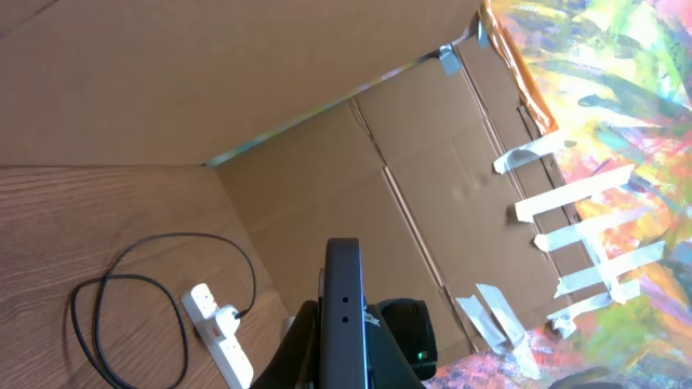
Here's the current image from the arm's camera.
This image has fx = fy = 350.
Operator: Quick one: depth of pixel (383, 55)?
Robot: It's 75.0 cm away.
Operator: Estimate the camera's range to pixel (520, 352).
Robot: About 97.7 cm.
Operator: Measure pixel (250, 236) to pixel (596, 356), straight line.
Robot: It comes to 102.4 cm.
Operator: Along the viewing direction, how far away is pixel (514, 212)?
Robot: Estimated at 95.2 cm.
